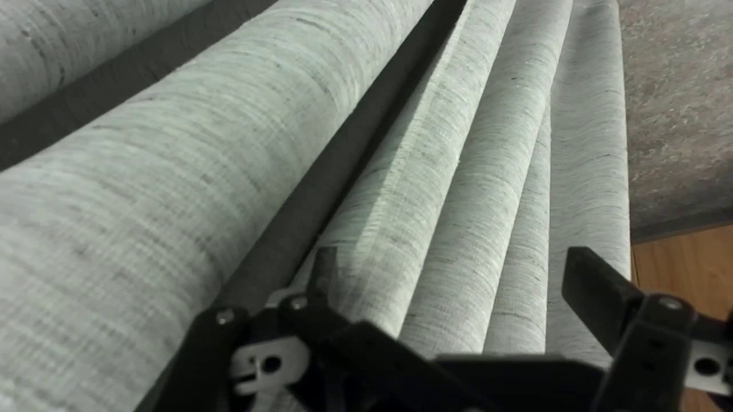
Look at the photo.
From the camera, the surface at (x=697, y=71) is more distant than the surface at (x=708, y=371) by 891 millimeters.
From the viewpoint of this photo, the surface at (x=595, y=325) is 137 millimeters away.
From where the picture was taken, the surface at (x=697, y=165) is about 1157 millimeters away.
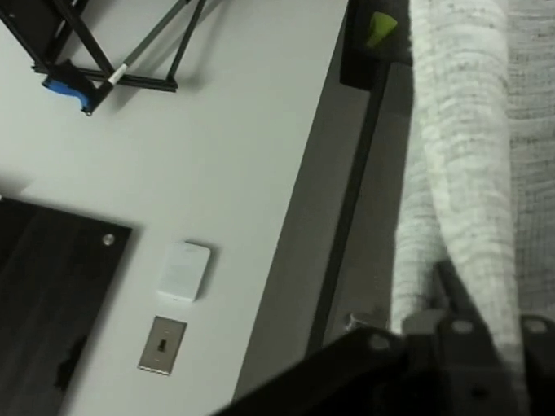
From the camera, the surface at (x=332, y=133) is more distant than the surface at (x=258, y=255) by 441 millimeters.
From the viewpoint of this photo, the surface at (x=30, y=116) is 1476 millimeters away.
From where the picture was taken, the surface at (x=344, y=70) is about 1886 millimeters away.
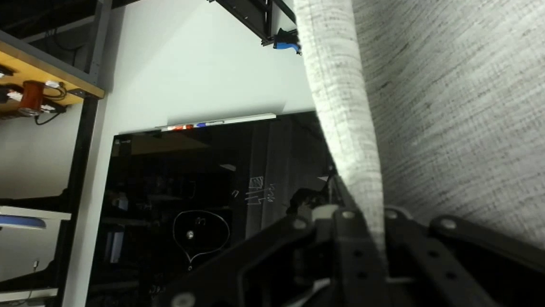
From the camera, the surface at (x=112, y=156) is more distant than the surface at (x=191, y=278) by 1656 millimeters.
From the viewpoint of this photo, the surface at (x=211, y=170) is 1464 millimeters away.
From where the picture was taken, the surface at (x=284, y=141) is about 1345 millimeters away.
